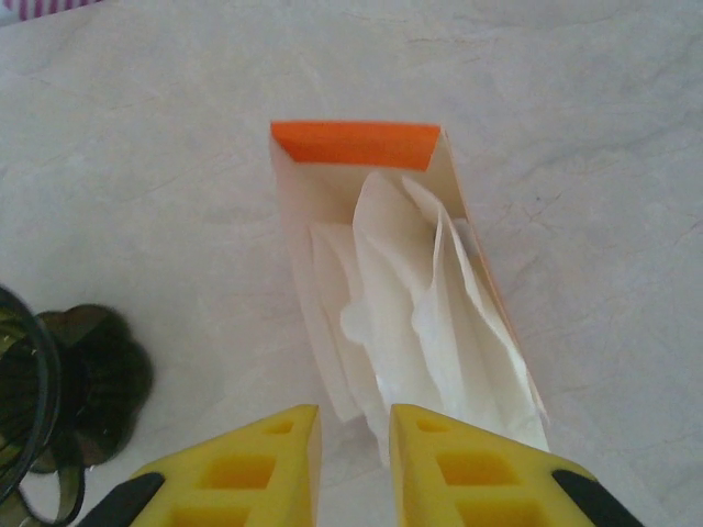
Give the depth of the point at column 235, row 446 relative to the camera. A rough figure will do.

3 inches.

depth of the point at column 74, row 265
A rough figure will do.

The point at column 74, row 265 sits about 11 inches away.

Quick one: depth of the filter pack at pixel column 354, row 142? A rough figure will do.

About 5 inches.

The paper filters at pixel column 406, row 298 or the point at column 145, row 35, farther from camera?

It would be the point at column 145, row 35.

distance from camera to the point at column 127, row 376? A rough figure will do.

10 inches, roughly.

The point at column 324, row 311 vs the point at column 661, row 221, which is nearer the lens?

The point at column 324, row 311 is nearer.

How far is the point at column 515, row 250 from where the picture was taken? A rough figure will do.

9 inches.

